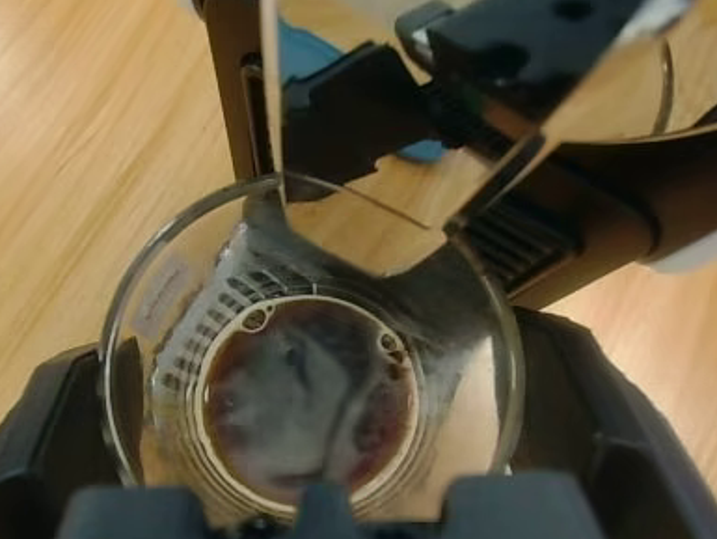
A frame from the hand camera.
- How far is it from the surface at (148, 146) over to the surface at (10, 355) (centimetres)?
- It comes to 9.4 cm.
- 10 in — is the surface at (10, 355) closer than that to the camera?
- yes
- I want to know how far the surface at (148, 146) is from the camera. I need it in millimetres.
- I'd say 220 mm.
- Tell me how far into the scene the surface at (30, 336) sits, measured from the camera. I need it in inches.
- Depth: 7.5 in.
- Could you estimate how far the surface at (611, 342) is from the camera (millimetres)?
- Approximately 223 mm.
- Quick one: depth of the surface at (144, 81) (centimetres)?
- I'd estimate 22.9 cm.
